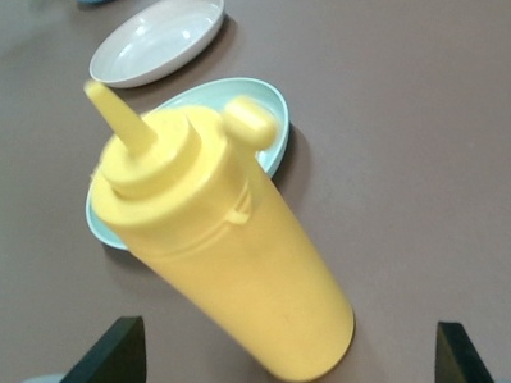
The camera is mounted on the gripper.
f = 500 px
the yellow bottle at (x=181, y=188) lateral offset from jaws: left by 0.042 m
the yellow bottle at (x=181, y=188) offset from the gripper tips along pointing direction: 0.020 m
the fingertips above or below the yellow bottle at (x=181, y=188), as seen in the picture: below
